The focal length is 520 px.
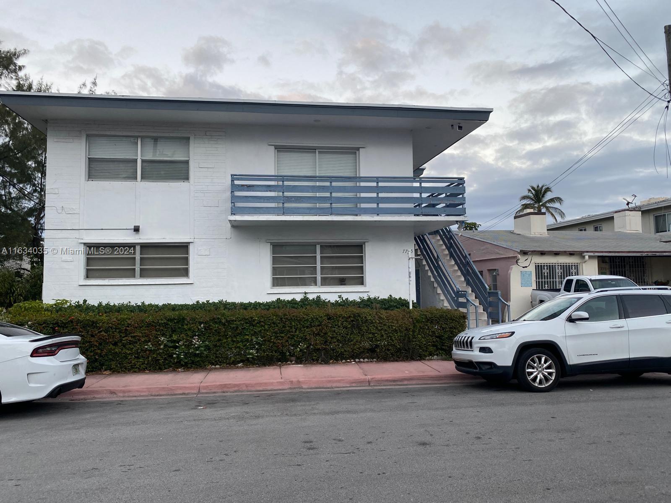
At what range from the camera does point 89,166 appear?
14.0 metres

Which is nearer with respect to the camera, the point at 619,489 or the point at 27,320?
the point at 619,489

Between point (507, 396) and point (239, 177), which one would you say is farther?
point (239, 177)

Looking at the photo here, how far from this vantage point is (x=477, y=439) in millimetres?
6039

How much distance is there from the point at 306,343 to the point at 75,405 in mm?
4803

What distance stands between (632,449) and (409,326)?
6.54 metres

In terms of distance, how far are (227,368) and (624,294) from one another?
804 centimetres

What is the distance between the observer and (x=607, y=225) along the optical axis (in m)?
29.6

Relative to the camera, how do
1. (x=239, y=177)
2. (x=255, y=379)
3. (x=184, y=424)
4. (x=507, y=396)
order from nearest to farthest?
1. (x=184, y=424)
2. (x=507, y=396)
3. (x=255, y=379)
4. (x=239, y=177)

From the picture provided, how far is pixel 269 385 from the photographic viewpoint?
9852mm

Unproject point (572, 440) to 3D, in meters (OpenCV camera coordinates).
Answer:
(2.73, 2.18, 5.95)

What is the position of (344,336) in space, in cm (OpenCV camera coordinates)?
(22, 195, 1177)

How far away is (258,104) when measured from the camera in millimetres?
13461

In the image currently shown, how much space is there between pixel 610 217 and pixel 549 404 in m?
24.9

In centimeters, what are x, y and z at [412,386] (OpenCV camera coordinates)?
(147, 258, 986)

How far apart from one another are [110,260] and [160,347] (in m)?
3.97

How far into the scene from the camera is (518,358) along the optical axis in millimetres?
8695

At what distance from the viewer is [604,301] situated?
915cm

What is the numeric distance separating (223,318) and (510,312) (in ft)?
34.3

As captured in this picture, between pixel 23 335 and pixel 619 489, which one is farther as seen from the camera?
pixel 23 335

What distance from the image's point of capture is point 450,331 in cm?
1220

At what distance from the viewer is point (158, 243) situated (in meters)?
14.1

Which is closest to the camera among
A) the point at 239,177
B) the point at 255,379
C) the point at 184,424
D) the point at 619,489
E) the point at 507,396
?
the point at 619,489
